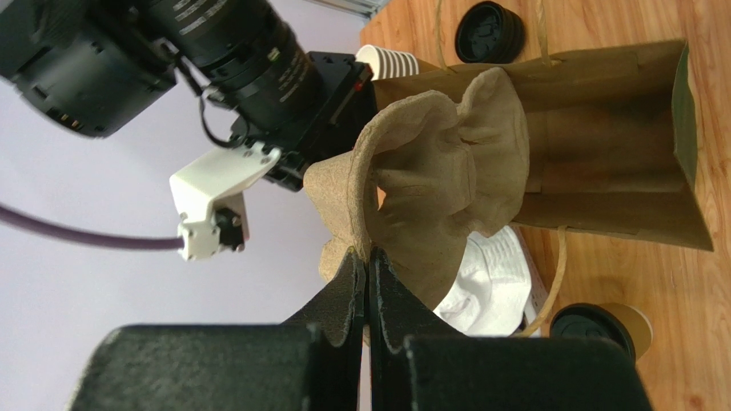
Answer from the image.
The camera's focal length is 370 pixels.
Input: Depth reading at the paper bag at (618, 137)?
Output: 16.7 in
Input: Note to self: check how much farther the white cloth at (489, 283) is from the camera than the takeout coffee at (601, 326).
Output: 3.0 in
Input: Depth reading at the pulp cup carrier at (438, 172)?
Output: 6.8 in
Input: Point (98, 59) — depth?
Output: 6.9 in
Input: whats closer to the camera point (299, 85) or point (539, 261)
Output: point (299, 85)
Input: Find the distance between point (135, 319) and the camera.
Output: 24.5 in
